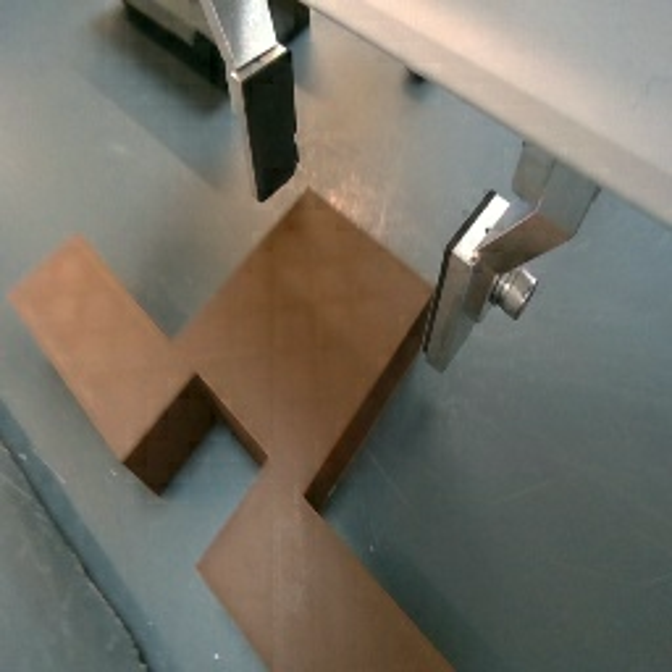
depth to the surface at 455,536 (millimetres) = 140
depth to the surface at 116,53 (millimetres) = 257
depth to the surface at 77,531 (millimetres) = 146
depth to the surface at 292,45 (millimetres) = 253
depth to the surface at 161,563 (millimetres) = 141
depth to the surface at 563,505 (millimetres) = 143
